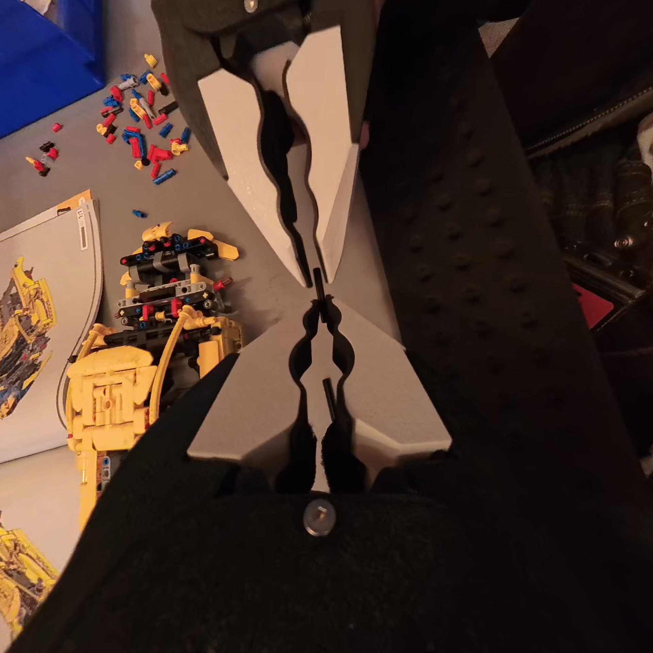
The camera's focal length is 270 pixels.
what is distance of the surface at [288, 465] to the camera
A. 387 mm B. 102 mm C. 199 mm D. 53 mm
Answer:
C.
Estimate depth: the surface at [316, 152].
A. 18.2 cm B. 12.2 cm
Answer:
B.
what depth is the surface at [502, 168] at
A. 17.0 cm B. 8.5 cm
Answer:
A.
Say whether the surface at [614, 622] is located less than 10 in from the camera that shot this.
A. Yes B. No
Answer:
A.
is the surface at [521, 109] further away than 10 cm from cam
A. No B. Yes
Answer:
B.
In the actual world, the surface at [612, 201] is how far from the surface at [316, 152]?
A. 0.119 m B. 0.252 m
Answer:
B.
